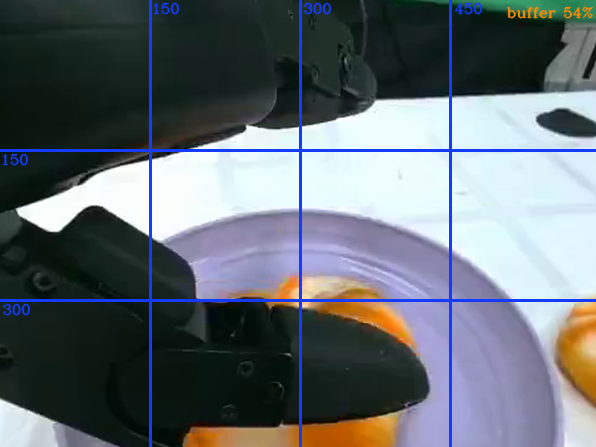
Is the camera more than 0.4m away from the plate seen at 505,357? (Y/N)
N.

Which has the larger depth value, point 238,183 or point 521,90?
Between point 238,183 and point 521,90, the one lying at greater depth is point 521,90.

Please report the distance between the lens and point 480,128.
Point 480,128 has a depth from the camera of 0.47m.

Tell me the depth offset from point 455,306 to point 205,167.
Subtracting the depth of point 455,306 from that of point 205,167 gives 0.14m.

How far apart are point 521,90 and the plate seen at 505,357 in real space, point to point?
The segment joining point 521,90 and the plate seen at 505,357 has a length of 0.62m.

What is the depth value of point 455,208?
Measured from the camera, point 455,208 is 0.35m away.

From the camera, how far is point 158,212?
From where the picture was taken, point 158,212 is about 0.34m away.

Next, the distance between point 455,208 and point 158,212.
In the real scene, point 455,208 and point 158,212 are separated by 0.21m, point to point.

